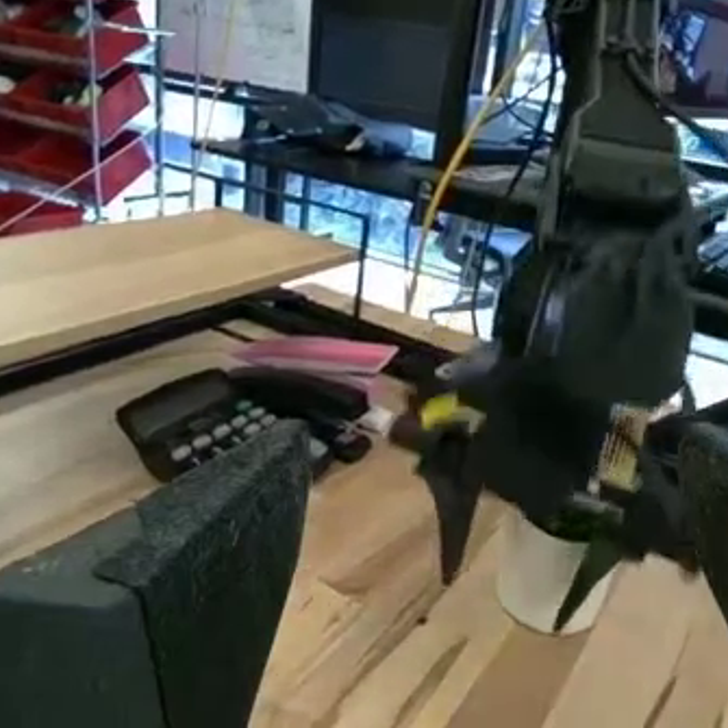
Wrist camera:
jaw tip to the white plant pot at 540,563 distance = 34.7 cm
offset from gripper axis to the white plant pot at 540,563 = right 6.0 cm; down 21.9 cm
